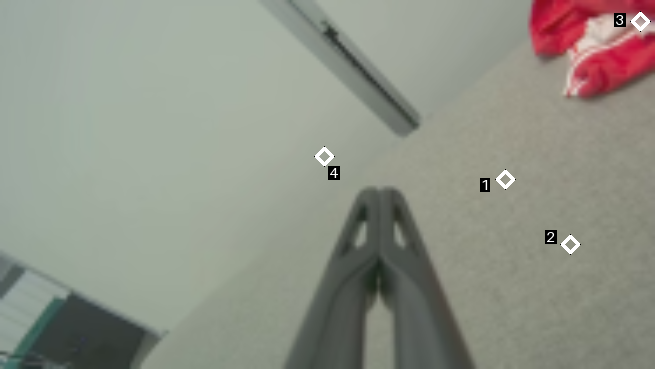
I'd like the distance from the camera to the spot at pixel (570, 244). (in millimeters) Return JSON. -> {"result_mm": 182}
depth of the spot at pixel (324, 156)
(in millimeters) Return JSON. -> {"result_mm": 801}
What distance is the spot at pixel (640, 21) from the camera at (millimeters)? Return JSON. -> {"result_mm": 213}
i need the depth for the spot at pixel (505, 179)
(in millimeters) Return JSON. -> {"result_mm": 248}
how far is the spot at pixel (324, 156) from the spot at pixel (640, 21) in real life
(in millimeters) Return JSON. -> {"result_mm": 626}
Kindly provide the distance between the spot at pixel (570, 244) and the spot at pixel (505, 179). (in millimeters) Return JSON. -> {"result_mm": 75}
